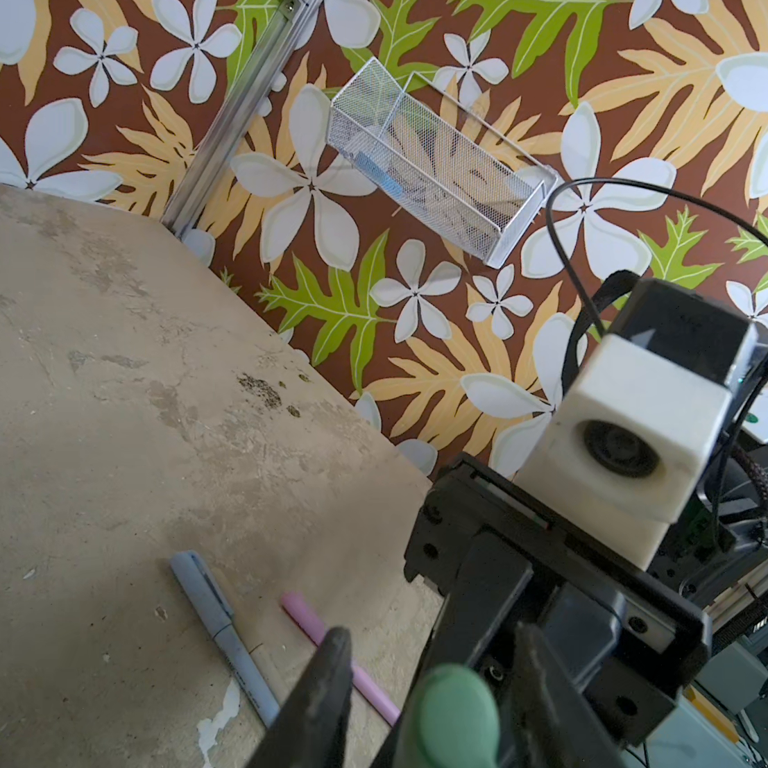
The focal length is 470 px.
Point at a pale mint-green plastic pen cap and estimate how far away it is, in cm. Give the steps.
Location: (446, 714)
Edge pixels: (399, 738), (499, 738)
Span in the image = 499 - 399 = 100 px
Real span ≈ 1.4 cm
Distance = focal length × real span / span in the image = 470 × 1.4 / 100 = 6.6 cm
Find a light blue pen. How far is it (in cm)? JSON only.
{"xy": [192, 573], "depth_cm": 30.4}
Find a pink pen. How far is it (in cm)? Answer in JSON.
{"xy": [293, 601], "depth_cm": 35.0}
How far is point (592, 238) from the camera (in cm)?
65.4
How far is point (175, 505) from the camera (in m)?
0.35
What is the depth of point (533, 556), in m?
0.15
